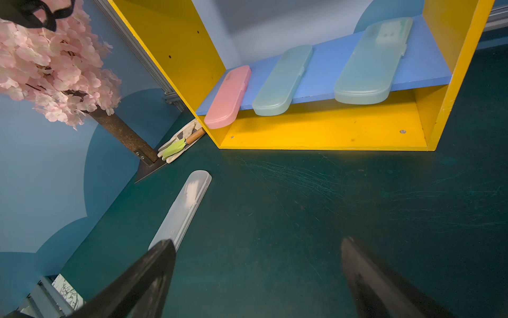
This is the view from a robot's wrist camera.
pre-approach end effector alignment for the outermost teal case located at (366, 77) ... Right 17 cm / up 6 cm.
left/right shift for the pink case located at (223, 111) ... Left 8 cm.
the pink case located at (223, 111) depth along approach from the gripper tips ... 32 cm.
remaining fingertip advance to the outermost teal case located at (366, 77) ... 24 cm.
